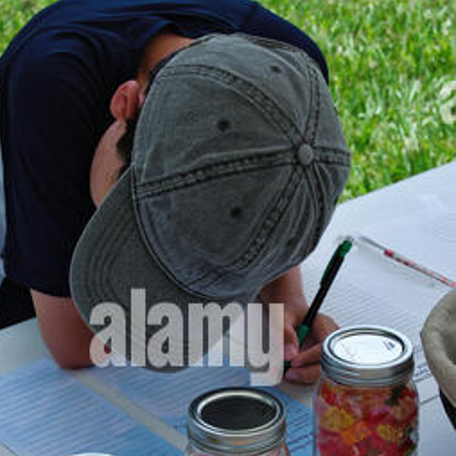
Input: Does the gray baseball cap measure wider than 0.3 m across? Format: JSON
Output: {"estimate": false}
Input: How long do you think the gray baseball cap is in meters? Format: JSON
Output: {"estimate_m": 0.25}
